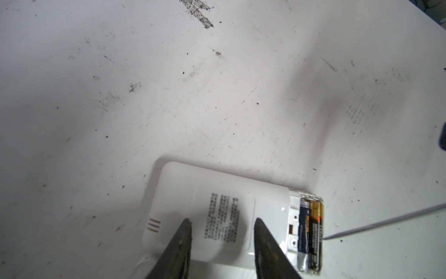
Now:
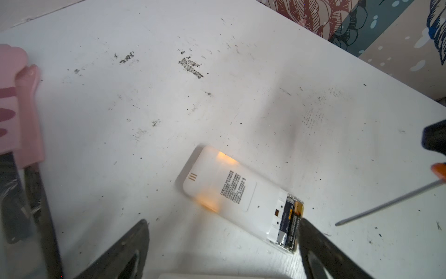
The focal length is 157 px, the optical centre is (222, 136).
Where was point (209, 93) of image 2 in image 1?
[218, 53]
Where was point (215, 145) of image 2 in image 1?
[216, 131]
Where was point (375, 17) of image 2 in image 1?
out of view
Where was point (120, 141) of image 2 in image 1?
[80, 107]
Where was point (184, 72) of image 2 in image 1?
[186, 16]
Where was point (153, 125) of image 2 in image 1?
[131, 90]
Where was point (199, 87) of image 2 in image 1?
[205, 42]
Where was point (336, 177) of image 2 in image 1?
[381, 199]
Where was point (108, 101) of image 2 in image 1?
[69, 46]
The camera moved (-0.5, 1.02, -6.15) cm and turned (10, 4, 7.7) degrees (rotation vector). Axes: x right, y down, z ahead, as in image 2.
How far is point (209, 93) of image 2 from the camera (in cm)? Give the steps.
Same point in image 1: (218, 53)
Lens distortion: small, but non-square pixels can throw off triangulation
Depth ≈ 22.9 cm
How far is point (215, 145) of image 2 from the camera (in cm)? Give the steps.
Same point in image 1: (216, 131)
Lens distortion: small
With the camera's turn undone = (216, 131) rotated by (-10, -4, -7.7) degrees = (206, 160)
Disparity in y = 160 - 145 = 15 px
Pixels from centre = 160 - 136 = 24 px
Depth = (focal length × move down - pixels from centre × move ahead) / disparity = (157 × 1.02 - 24 × (-6.15)) / 15 = (160.14 - (-147.6)) / 15 = 307.74 / 15 = 20.5 cm
